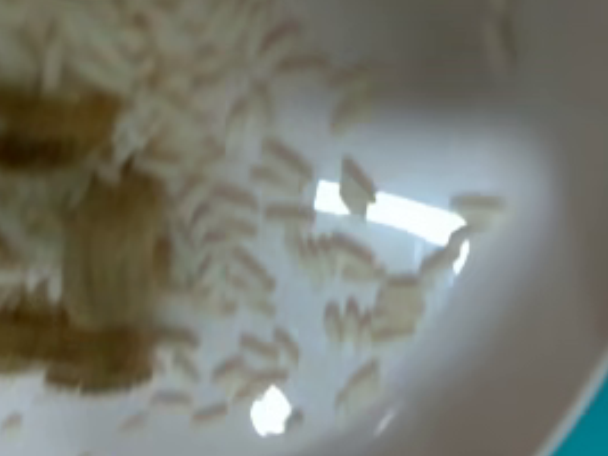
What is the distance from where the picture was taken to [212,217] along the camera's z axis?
0.099 metres

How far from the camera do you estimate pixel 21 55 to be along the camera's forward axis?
0.278 feet

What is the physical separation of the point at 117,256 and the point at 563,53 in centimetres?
6.2

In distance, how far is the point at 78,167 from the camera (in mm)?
93

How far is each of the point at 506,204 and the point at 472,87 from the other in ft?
0.051

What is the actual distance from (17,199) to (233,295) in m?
0.031

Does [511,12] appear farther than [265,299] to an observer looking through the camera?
No

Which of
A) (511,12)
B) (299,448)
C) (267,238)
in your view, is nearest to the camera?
(511,12)

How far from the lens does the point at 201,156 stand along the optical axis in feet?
0.307

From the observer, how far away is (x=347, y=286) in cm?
10.3

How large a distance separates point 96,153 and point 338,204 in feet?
0.099

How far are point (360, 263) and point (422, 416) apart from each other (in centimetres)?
2.9

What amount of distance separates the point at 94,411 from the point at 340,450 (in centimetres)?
4.0

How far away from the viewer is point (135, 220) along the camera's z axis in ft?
0.323

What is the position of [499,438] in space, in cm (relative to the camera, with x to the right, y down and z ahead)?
(2.9, 3.1, 10.6)

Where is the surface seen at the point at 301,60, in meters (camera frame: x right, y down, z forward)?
(0.000, -0.019, 0.087)

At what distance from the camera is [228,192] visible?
9.7 centimetres

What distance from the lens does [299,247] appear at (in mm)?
101

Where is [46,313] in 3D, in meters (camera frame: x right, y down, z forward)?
(-0.036, 0.012, 0.108)

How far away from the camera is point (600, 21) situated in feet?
0.239

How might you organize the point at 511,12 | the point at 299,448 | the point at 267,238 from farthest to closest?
1. the point at 299,448
2. the point at 267,238
3. the point at 511,12

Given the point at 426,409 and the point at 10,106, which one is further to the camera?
the point at 426,409

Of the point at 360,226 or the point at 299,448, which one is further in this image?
the point at 299,448
